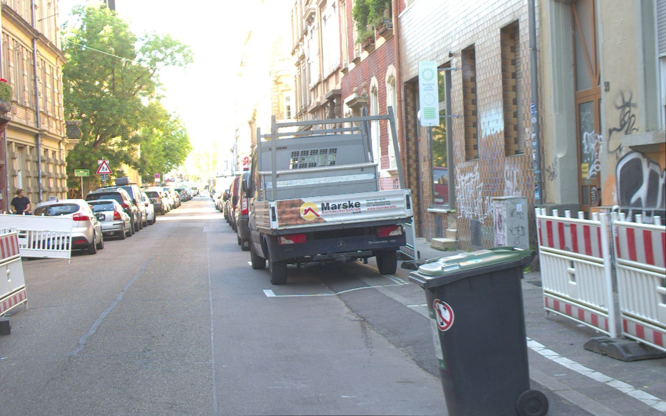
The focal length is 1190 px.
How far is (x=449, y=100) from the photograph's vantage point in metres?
22.0

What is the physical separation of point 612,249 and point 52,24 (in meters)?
48.0

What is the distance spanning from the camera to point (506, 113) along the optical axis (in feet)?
62.5

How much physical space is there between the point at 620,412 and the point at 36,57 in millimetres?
44597

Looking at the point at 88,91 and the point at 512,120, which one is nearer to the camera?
the point at 512,120

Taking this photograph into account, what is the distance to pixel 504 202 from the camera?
17.7 meters

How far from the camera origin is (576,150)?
1596 centimetres

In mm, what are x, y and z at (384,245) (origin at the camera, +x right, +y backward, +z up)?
(792, -17563, -615)

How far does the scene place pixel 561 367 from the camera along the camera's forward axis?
9.02 metres

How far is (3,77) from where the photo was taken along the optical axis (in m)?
36.2

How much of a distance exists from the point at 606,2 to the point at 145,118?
64.2 m

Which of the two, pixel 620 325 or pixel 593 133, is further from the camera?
pixel 593 133

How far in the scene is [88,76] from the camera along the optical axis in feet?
237

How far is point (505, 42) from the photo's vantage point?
18984 millimetres

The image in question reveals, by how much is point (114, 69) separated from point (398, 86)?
46789mm

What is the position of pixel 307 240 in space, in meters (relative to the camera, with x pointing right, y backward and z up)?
(-0.34, -17.30, -0.53)

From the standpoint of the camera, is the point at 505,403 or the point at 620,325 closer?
the point at 505,403

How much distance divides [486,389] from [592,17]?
9756mm

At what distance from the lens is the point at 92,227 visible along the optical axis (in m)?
29.7

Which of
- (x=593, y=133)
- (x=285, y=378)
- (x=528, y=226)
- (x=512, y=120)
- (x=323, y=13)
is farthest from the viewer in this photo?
(x=323, y=13)

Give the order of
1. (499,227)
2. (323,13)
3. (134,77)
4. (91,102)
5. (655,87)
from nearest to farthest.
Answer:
(655,87), (499,227), (323,13), (91,102), (134,77)

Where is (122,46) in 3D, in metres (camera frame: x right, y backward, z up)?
(-13.49, -76.84, 10.07)

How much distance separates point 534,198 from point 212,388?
9067mm
